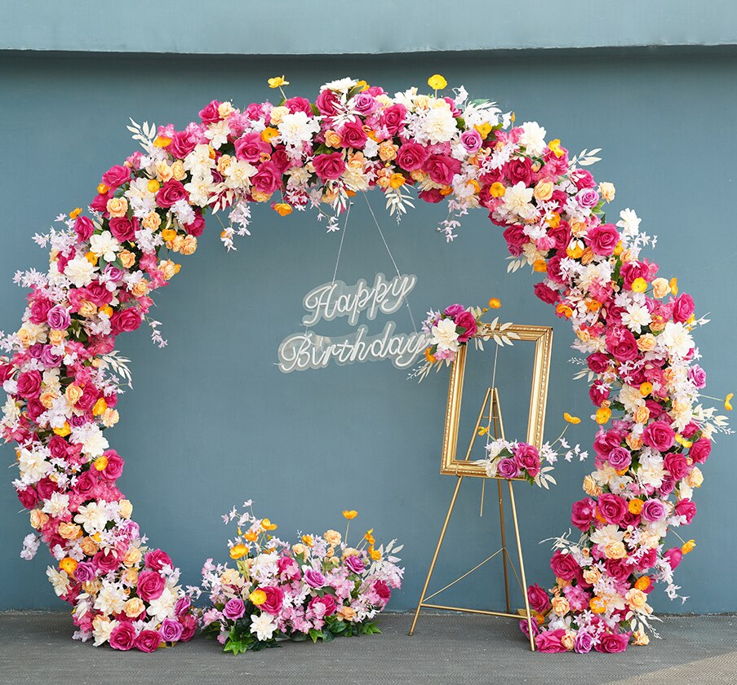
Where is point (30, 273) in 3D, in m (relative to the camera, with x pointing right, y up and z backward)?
(-1.39, 0.28, -3.53)

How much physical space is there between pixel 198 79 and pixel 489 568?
2728mm

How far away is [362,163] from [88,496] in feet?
5.64

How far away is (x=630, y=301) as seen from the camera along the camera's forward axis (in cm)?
342

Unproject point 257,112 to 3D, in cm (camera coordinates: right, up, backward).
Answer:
(-45, 94, -350)

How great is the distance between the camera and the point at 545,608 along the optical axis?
3.61 meters

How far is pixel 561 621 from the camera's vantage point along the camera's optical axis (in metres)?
3.49

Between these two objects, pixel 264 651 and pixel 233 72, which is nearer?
pixel 264 651

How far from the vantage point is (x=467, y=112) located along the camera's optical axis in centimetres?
345

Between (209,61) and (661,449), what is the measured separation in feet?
8.93

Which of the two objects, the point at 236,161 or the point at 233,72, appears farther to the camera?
the point at 233,72

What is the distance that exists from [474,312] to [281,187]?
1.00 metres

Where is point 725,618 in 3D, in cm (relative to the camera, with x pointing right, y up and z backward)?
(165, -128, -399)

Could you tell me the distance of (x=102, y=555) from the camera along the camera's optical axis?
11.3ft

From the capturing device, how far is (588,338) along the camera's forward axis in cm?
350

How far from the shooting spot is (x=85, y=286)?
344 cm

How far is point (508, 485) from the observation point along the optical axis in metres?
3.74

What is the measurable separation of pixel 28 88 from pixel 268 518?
2374 mm

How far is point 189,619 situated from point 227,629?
0.63 ft

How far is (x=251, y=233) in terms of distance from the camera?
413 centimetres
